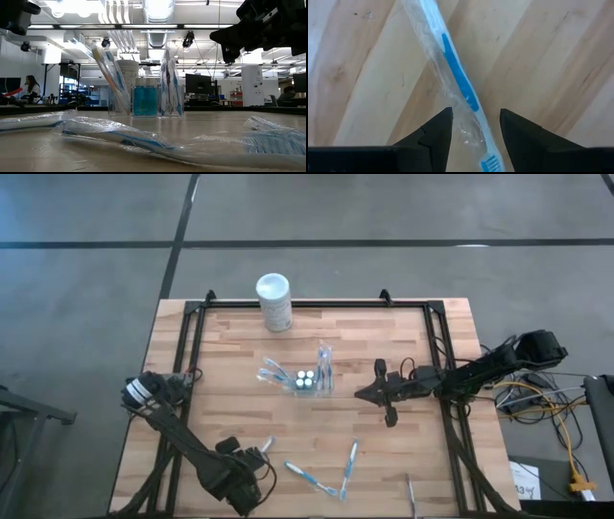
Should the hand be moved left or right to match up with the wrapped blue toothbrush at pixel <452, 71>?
Left.

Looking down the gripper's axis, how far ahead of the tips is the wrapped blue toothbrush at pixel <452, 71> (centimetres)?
About 1.9 centimeters.

